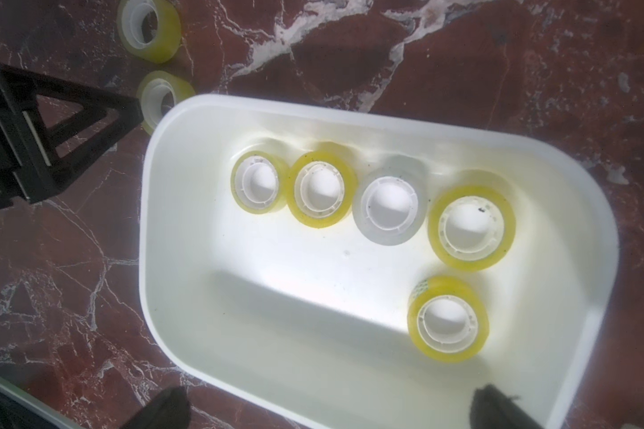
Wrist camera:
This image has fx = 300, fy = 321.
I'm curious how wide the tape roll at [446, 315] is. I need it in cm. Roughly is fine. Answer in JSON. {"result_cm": 5}
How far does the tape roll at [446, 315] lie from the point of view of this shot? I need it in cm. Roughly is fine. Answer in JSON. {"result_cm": 21}
